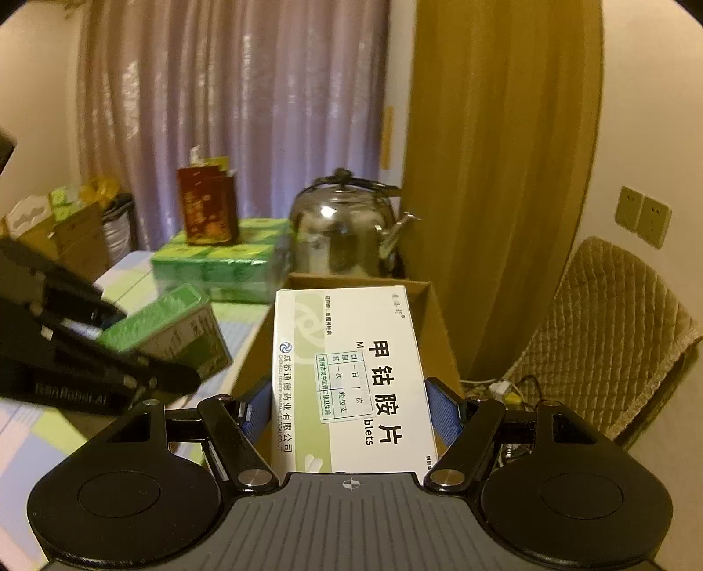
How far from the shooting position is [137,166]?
1.420 metres

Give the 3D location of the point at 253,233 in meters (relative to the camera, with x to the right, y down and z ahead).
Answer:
(-0.212, -0.159, 0.704)

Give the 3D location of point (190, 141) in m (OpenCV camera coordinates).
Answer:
(-0.780, -0.803, 1.351)

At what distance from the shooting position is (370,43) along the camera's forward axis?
3.723 ft

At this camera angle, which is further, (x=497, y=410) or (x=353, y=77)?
(x=353, y=77)

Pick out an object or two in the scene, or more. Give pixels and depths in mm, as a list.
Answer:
- white box (352, 378): 136 mm

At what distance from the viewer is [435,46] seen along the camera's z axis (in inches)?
21.07

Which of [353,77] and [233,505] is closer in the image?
[233,505]

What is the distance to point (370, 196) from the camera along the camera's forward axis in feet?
2.069

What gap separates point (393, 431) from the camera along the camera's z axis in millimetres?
122

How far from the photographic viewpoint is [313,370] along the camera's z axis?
13.7 cm

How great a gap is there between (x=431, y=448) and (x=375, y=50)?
158.3 cm

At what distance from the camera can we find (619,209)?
1.811 ft

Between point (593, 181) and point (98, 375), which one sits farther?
point (593, 181)

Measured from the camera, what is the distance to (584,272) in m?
0.630

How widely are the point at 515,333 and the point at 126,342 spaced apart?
100.4 cm

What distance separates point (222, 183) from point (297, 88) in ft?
3.479

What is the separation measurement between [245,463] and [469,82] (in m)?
0.787
